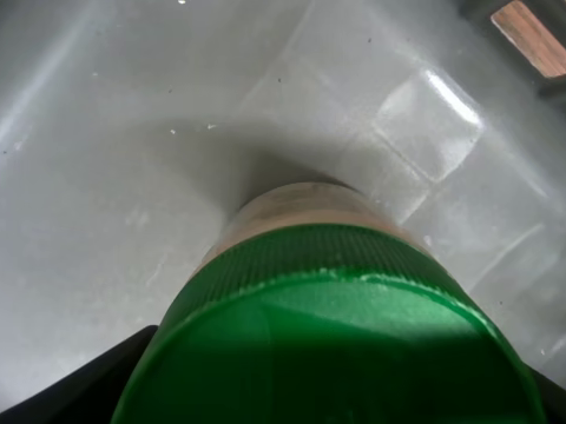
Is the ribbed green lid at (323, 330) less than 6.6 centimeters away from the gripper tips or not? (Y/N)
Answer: Y
